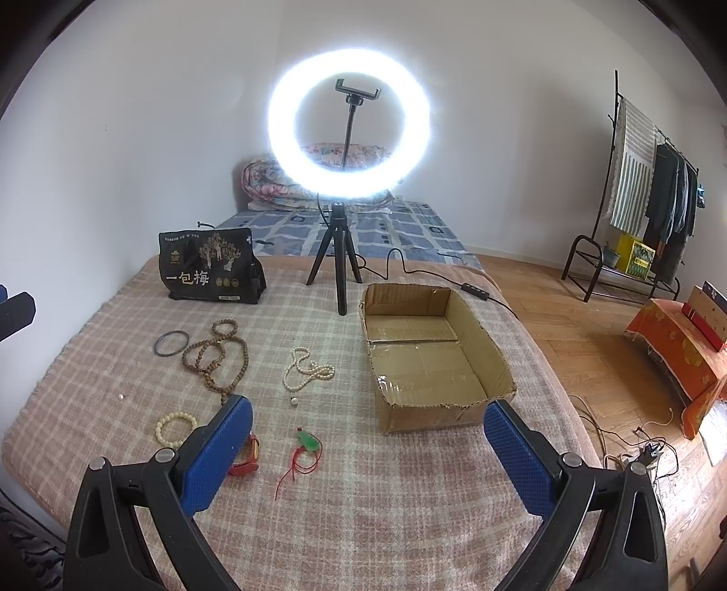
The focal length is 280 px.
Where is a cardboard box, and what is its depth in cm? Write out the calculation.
Pixel: (437, 366)
Opposite edges: (370, 362), (494, 342)
Size in the image = sqrt((494 - 370)^2 + (362 - 342)^2) = 126 px
Physical size: about 18.2 cm
Depth = focal length * physical size / size in the image = 280 * 18.2 / 126 = 40.4 cm
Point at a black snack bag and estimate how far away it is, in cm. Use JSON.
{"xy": [213, 265], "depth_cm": 48.7}
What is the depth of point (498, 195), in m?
1.612
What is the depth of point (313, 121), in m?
1.347
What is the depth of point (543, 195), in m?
1.564
